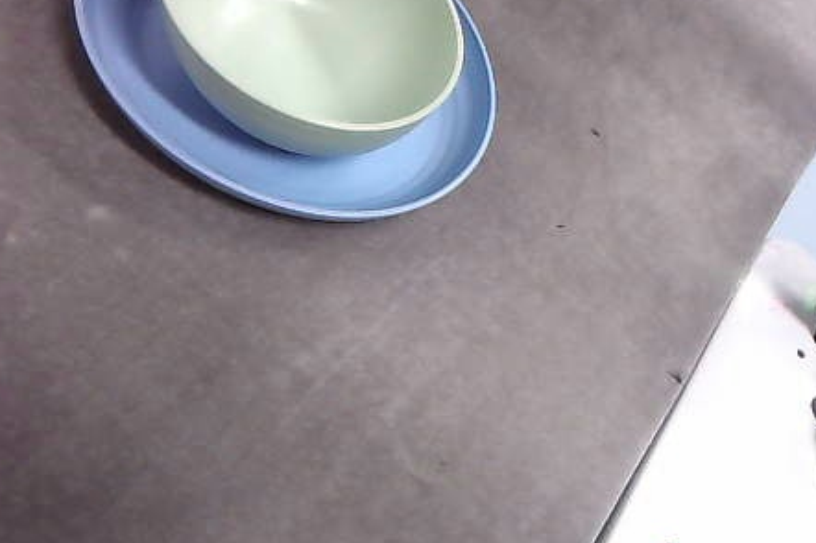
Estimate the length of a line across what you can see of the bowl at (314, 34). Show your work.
True span: about 13.5 cm
Opposite edges: (172, 41), (462, 41)
Apparent span = 462 - 172 = 290 px
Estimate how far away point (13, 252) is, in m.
0.330
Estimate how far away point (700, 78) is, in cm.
58.0
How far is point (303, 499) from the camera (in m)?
0.344
